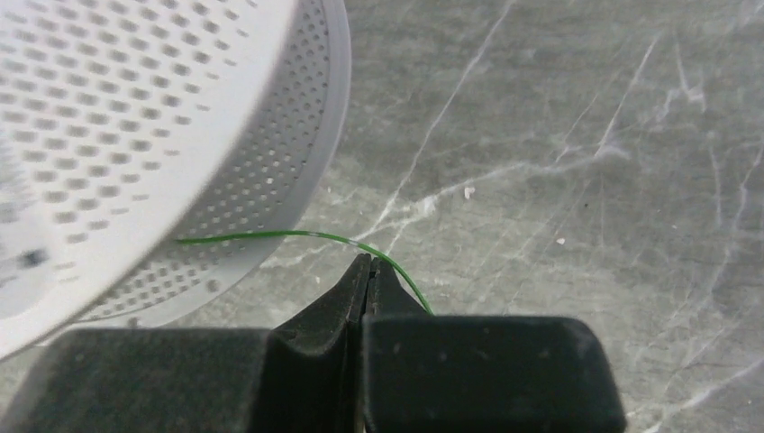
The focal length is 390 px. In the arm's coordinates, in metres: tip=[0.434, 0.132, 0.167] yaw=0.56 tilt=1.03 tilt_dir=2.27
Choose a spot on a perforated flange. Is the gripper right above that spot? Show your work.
Perforated flange: pixel (136, 77)
Where the gripper would land: (432, 268)
Offset right in the image ~ -0.025 m
Offset up in the image ~ 0.036 m
Image right, in the arm's axes = (cos(yaw), sin(yaw)) = (cos(0.56), sin(0.56)) = (0.847, 0.531)
Image up, in the arm's axes = (-sin(yaw), cos(yaw)) = (-0.531, 0.847)
Move = offset right * image right + offset up * image up = -0.025 * (0.847, 0.531) + 0.036 * (-0.531, 0.847) = (-0.040, 0.017) m
Target = tip + move = (0.434, 0.132) + (-0.040, 0.017) = (0.394, 0.149) m
Length of the move = sqrt((-0.040)**2 + 0.017**2) = 0.043 m
Lined up (within 0.02 m)? 0.043 >= 0.02, so no
